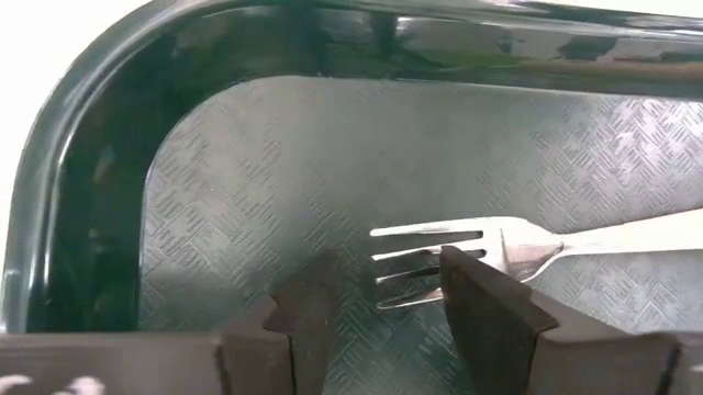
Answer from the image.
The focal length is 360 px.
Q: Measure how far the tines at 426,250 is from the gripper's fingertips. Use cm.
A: 1.6 cm
